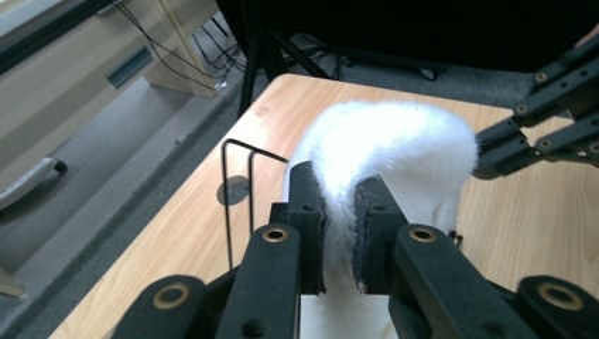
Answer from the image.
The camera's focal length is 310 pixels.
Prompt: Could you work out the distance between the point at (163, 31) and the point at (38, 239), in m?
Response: 1.04 m

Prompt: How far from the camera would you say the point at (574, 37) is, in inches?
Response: 37 in

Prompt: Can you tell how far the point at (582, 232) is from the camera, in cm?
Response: 29 cm

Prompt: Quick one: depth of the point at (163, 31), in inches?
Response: 52 in

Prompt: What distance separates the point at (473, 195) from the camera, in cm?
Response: 33 cm

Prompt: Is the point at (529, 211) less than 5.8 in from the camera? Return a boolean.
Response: false

